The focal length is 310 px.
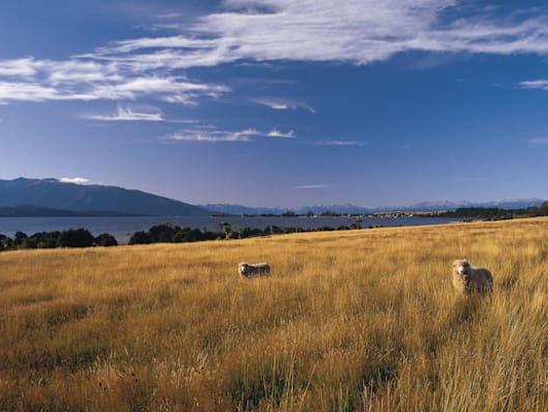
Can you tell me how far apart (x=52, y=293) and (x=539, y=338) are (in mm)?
10589

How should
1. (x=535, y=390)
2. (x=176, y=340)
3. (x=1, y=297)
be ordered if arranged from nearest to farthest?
(x=535, y=390), (x=176, y=340), (x=1, y=297)

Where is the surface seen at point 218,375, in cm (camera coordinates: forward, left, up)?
(322, 57, -176)

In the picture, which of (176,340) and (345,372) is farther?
(176,340)

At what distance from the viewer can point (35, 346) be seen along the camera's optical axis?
14.9 ft

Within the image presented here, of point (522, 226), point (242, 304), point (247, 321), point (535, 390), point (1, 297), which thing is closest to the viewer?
point (535, 390)

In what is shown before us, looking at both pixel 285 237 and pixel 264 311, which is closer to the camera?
pixel 264 311

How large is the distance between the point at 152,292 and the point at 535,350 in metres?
7.60

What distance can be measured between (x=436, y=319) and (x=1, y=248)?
58332 millimetres

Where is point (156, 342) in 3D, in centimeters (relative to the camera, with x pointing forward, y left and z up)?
(440, 166, -193)

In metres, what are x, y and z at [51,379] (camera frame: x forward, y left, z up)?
(3.49, 2.48, -1.94)

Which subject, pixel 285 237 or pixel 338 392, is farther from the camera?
pixel 285 237

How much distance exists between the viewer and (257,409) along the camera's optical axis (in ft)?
8.90

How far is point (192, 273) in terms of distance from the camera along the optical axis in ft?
35.8

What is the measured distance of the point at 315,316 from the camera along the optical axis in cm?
536

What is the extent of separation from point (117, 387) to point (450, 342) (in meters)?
3.78

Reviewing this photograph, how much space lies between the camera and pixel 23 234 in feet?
190

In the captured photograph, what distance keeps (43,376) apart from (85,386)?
0.94m

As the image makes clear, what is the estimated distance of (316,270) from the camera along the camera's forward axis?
10410mm

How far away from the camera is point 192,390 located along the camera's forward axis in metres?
2.90

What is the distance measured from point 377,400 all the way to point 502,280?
6.64 meters

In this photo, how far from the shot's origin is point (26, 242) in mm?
49936

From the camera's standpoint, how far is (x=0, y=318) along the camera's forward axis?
6123mm
